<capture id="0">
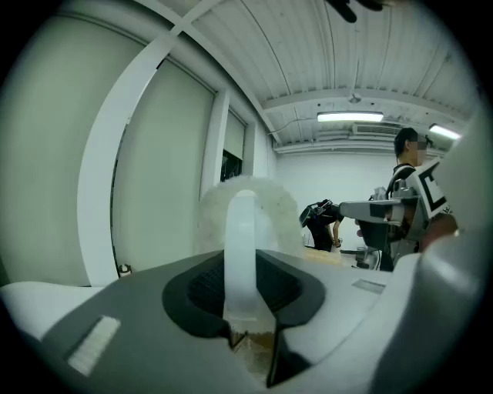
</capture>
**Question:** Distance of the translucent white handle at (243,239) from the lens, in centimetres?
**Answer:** 9.0 centimetres

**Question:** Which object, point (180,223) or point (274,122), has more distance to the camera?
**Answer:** point (274,122)

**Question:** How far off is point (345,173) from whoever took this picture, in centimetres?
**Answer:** 241.4 centimetres

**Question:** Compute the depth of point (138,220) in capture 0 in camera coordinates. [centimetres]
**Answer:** 66.9 centimetres

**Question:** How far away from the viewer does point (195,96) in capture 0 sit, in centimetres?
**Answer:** 104.2 centimetres

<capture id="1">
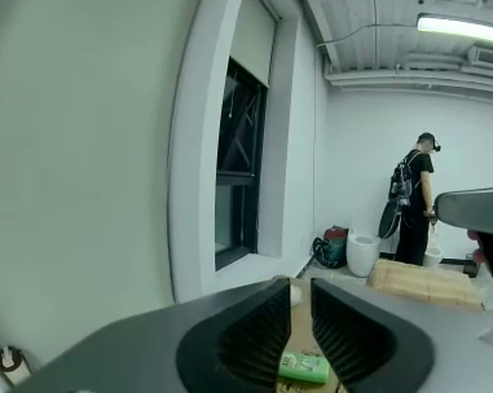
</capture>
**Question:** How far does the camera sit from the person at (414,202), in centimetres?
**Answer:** 149.0 centimetres

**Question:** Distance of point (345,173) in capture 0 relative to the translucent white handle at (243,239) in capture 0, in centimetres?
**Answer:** 353.5 centimetres

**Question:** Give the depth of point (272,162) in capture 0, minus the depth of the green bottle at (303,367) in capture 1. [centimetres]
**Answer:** 244.6 centimetres

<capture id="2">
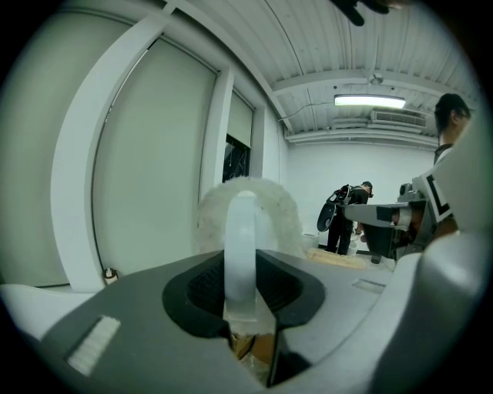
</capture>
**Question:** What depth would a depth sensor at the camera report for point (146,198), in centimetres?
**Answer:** 64.0 centimetres

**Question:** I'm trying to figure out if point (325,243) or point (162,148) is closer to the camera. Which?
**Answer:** point (162,148)

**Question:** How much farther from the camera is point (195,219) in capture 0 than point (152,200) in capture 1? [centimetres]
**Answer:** 30.8 centimetres

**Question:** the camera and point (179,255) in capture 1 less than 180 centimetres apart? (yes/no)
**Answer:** yes

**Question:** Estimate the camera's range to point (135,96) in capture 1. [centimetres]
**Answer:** 69.5 centimetres

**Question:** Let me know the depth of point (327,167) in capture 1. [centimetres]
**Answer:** 266.0 centimetres

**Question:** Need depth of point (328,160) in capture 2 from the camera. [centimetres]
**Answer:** 236.8 centimetres

